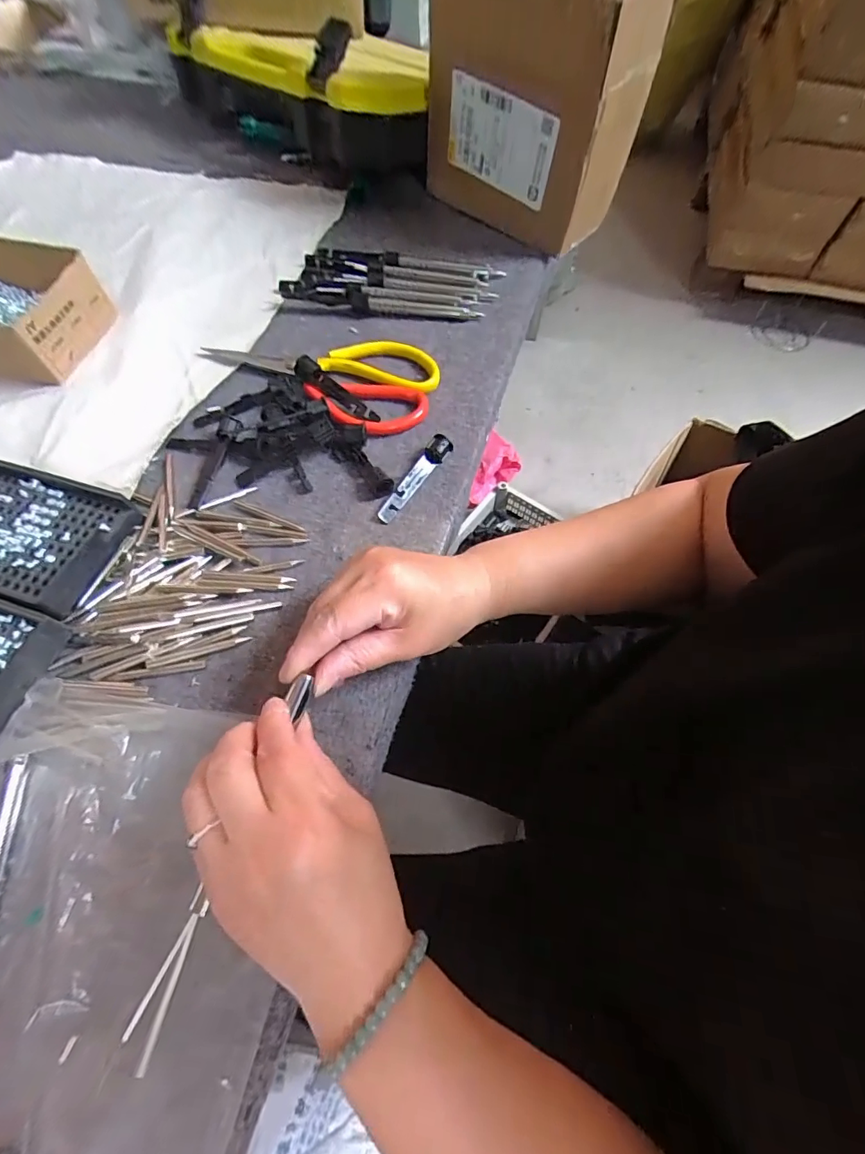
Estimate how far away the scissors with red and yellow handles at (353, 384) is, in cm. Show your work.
Edge pixels: (198, 356), (430, 356)
Actual size ~ 20.2 cm
Apparent size = 430 - 198 = 232 px
Focal length ~ 480 px
Depth = focal length * actual size / apparent size = 480 * 20.2 / 232 = 41.8 cm
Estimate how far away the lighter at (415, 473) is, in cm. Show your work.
Edge pixels: (447, 438), (382, 524)
Actual size ~ 8.2 cm
Apparent size = sqrt((447 - 382)**2 + (524 - 438)**2) = 108 px
Depth = focal length * actual size / apparent size = 480 * 8.2 / 108 = 36.4 cm
